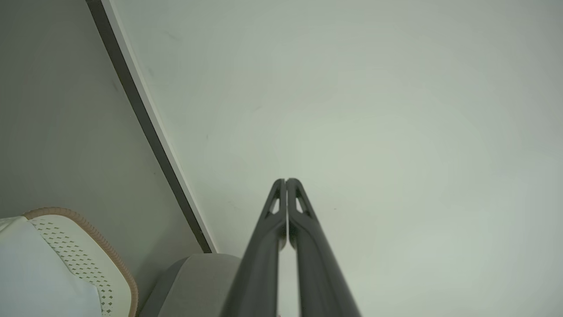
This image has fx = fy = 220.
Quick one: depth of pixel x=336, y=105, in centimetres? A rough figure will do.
61 cm
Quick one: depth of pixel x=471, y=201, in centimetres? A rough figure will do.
74 cm
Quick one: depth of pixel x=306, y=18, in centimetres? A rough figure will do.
50 cm
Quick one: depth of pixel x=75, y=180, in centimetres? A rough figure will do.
47 cm
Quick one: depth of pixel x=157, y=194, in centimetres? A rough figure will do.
73 cm
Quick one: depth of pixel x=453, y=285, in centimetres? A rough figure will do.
103 cm
